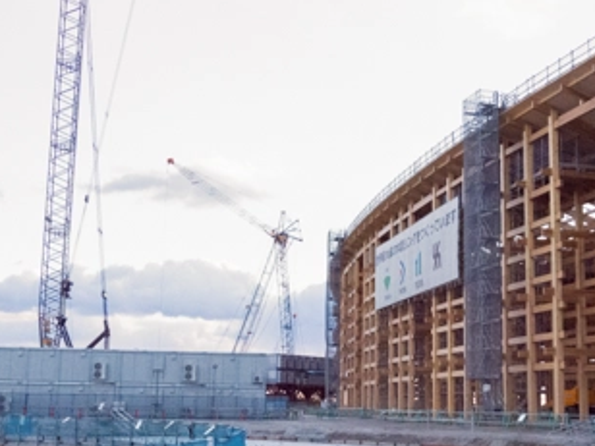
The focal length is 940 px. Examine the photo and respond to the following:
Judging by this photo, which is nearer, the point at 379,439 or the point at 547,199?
the point at 379,439

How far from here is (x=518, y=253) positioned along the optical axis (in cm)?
6635

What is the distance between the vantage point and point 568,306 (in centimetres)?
6930

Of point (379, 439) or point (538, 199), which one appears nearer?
point (379, 439)

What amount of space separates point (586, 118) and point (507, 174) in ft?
35.5

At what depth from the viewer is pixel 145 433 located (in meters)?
38.5

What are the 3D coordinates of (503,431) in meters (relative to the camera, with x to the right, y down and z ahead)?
(11.51, 11.67, 52.06)

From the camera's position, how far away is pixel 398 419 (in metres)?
72.1

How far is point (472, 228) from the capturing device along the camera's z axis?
223ft

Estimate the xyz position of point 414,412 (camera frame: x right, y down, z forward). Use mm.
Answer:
(8814, 14245, 70388)

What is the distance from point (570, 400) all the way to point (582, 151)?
1959 cm

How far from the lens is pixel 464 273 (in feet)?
224

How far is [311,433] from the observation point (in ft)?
207

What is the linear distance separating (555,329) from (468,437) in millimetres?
10579

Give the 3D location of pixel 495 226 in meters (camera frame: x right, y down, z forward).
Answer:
(14.33, 0.28, 67.43)

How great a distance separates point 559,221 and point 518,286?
27.8 feet

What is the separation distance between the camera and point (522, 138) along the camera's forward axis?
217 feet

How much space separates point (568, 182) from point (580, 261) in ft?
18.1

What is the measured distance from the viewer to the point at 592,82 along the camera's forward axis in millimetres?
55765

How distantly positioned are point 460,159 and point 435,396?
1929 cm
